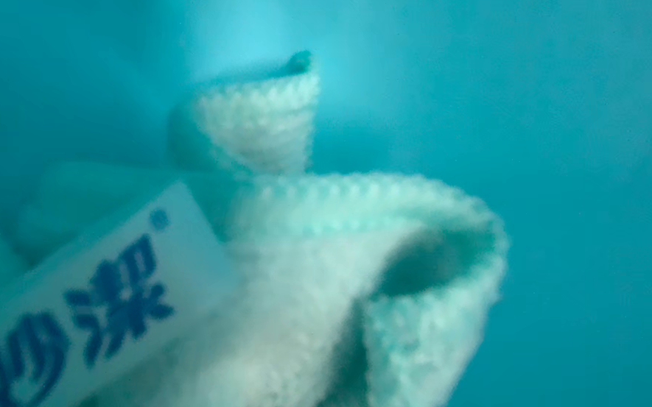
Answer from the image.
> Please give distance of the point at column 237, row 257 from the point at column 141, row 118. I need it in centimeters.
3
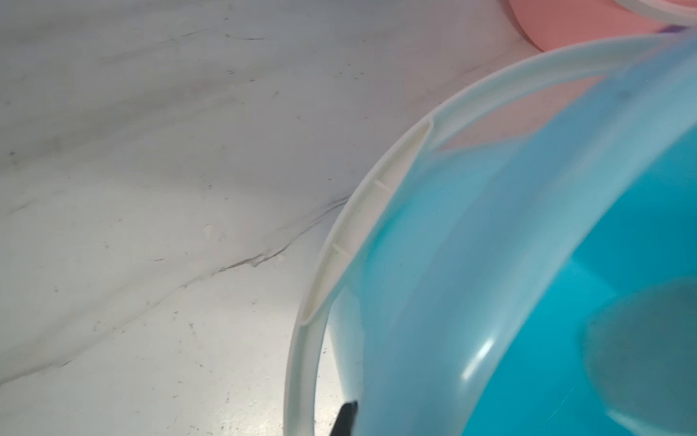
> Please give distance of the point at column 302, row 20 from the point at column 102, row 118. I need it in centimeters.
16
